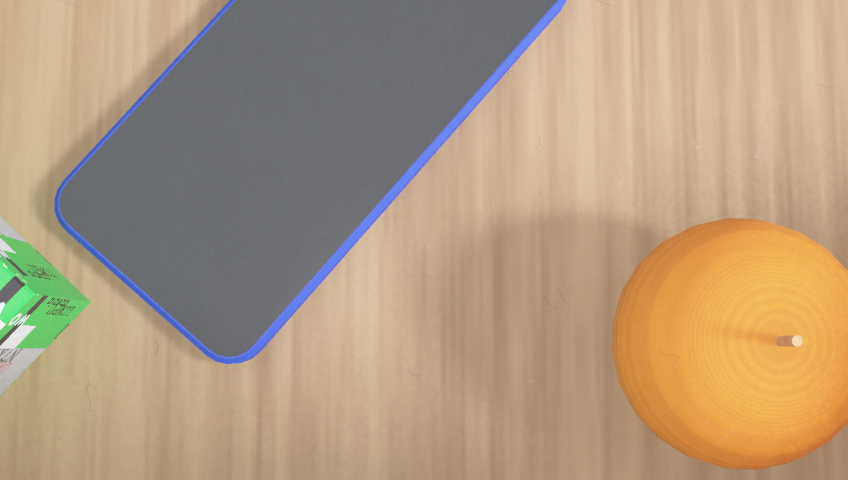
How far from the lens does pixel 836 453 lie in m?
0.286

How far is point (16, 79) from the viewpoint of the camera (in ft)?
0.970

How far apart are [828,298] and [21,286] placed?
0.645 feet

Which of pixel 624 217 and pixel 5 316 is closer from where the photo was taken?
pixel 5 316

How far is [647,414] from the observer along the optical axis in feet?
0.821

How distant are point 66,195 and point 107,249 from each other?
0.065 ft

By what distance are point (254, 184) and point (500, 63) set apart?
0.080 metres

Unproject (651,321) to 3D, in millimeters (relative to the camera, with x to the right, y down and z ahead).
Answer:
(56, 20, 242)

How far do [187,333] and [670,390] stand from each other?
0.134 metres

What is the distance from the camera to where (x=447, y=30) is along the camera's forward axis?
0.953 feet

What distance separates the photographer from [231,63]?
0.947 feet

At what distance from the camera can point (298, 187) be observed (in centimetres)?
28.5

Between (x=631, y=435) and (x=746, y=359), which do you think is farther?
(x=631, y=435)

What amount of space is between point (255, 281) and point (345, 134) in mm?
50

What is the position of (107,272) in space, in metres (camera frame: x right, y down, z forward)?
(-0.093, 0.010, 0.290)

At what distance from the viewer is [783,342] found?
22.4 centimetres

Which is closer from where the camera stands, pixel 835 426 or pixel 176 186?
pixel 835 426

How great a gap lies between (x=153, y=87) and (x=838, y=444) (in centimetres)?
22.5

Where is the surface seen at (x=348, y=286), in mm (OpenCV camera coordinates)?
(-22, 14, 290)

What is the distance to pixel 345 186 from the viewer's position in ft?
0.935

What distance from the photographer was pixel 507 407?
0.287 meters
